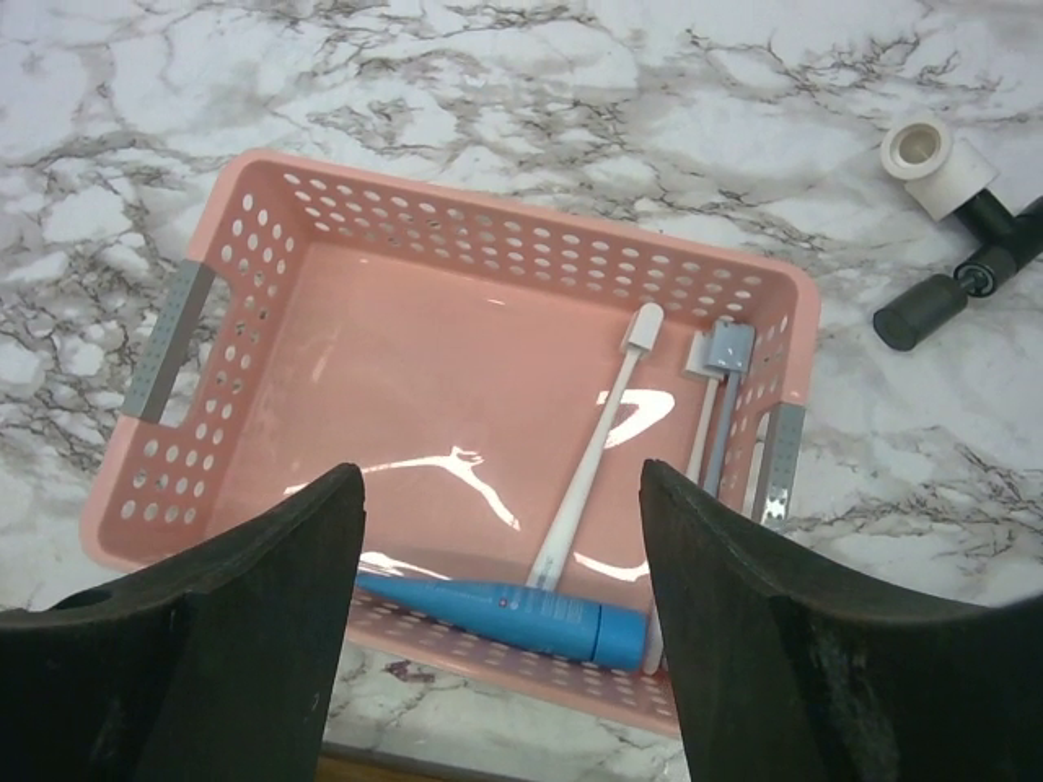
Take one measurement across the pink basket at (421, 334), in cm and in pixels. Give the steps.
Actual size ≈ 29.7 cm
Edge pixels: (145, 349), (791, 481)
Apparent size = √((791 - 145)² + (481 - 349)²) = 659 px
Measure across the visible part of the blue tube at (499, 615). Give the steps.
Actual size ≈ 2.6 cm
Edge pixels: (494, 639), (506, 584)
Apparent size = √((506 - 494)² + (639 - 584)²) = 56 px
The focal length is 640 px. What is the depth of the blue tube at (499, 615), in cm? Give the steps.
Depth = focal length · actual size / apparent size = 640 · 2.6 / 56 = 29.7 cm
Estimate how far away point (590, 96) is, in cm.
41.2
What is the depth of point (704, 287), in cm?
32.3
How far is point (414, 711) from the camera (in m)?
0.333
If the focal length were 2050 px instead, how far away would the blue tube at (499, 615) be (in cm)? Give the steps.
Depth = focal length · actual size / apparent size = 2050 · 2.6 / 56 = 95.2 cm
